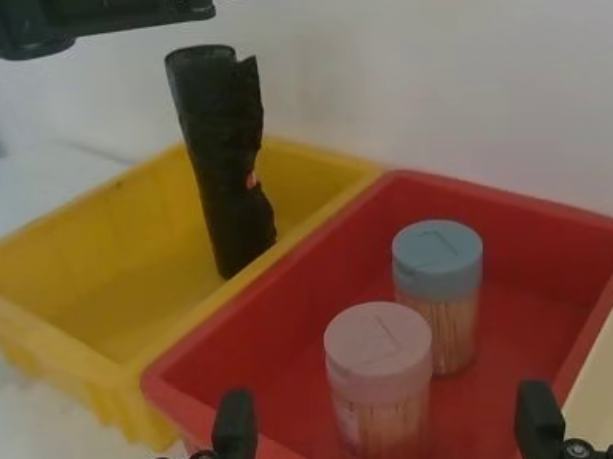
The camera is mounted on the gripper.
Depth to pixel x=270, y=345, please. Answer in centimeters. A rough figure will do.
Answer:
Approx. 37 centimeters
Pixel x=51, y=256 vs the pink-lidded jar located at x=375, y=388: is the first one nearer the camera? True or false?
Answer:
False
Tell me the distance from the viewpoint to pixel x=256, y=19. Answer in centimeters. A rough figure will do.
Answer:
Approx. 51 centimeters
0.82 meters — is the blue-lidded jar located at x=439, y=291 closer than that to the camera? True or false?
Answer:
True
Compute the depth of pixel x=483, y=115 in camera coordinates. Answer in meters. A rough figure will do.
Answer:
Approx. 0.42 meters
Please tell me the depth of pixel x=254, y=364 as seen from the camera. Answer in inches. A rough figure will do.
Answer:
Approx. 14 inches
